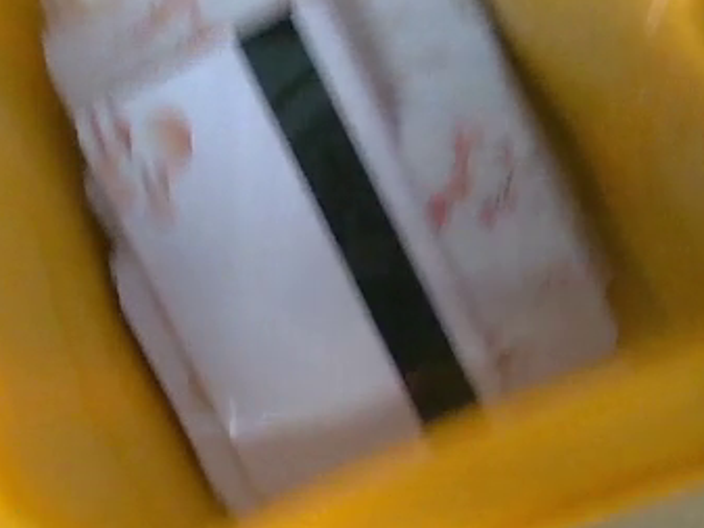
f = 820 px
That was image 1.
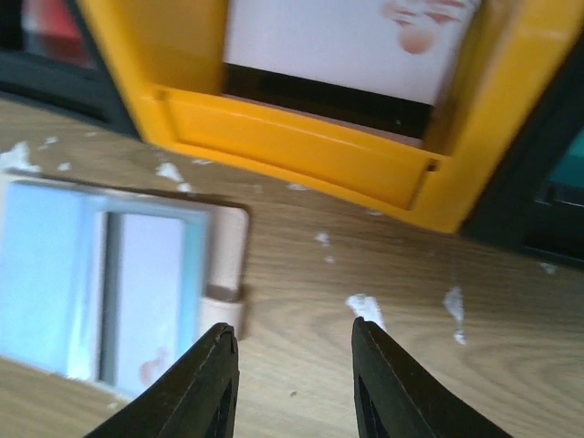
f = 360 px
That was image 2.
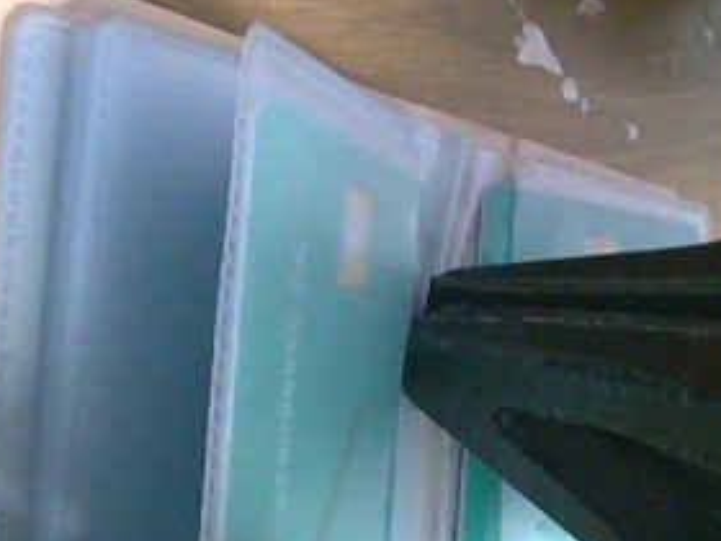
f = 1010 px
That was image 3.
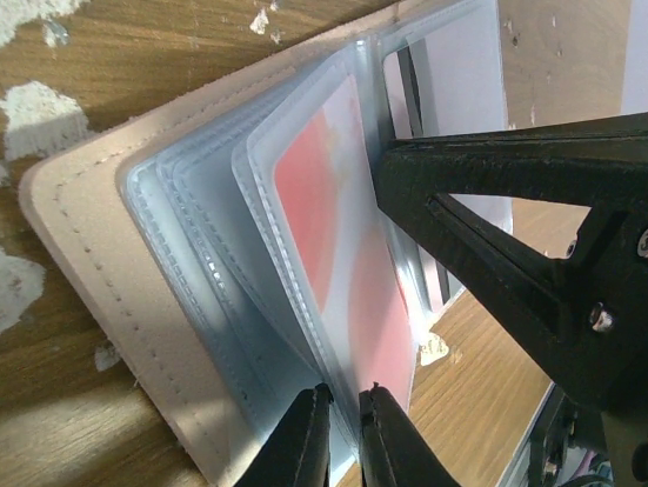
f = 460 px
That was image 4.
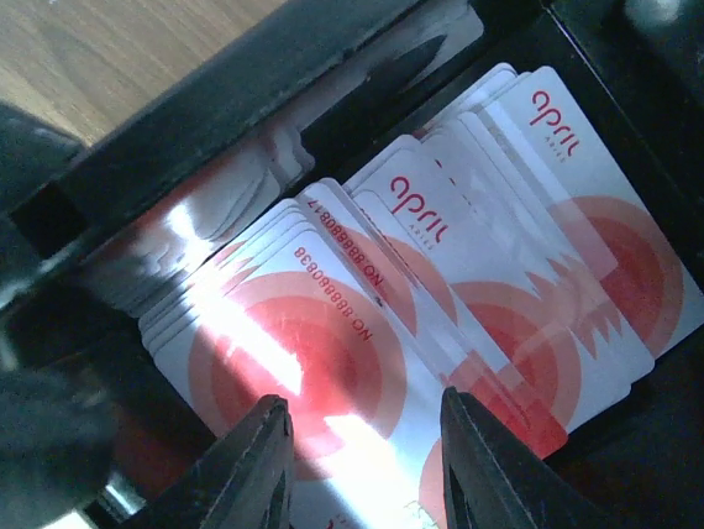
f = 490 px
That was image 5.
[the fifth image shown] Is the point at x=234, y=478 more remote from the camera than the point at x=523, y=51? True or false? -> False
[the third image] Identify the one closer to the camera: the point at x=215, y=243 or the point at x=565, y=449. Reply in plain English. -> The nearer to the camera, of the point at x=215, y=243 and the point at x=565, y=449, is the point at x=215, y=243.
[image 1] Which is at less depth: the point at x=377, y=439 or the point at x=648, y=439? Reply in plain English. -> Between the point at x=648, y=439 and the point at x=377, y=439, the nearer to the camera turns out to be the point at x=648, y=439.
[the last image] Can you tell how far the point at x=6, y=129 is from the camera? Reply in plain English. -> Relative to the camera, the point at x=6, y=129 sits at a depth of 62 mm.
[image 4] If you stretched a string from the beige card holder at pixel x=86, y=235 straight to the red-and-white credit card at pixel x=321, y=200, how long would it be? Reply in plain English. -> In the real scene, the beige card holder at pixel x=86, y=235 and the red-and-white credit card at pixel x=321, y=200 are separated by 44 mm, point to point.
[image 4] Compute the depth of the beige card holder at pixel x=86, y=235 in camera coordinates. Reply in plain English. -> The beige card holder at pixel x=86, y=235 appears at a camera distance of 66 mm.
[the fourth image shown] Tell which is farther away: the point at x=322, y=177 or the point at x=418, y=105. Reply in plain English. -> Of the point at x=322, y=177 and the point at x=418, y=105, the one with the larger depth is the point at x=418, y=105.
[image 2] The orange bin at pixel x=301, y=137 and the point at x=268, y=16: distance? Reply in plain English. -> The real-world distance between the orange bin at pixel x=301, y=137 and the point at x=268, y=16 is approximately 60 mm.
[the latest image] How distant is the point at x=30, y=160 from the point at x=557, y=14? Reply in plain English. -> In the real scene, the point at x=557, y=14 and the point at x=30, y=160 are separated by 130 mm, point to point.
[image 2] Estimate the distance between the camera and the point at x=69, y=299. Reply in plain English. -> Measured from the camera, the point at x=69, y=299 is 183 mm away.
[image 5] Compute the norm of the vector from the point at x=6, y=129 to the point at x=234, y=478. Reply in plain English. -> The distance of the point at x=6, y=129 from the point at x=234, y=478 is about 54 mm.
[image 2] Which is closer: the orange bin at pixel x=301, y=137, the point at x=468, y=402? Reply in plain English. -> In the comparison between the orange bin at pixel x=301, y=137 and the point at x=468, y=402, the closer to the camera is the orange bin at pixel x=301, y=137.
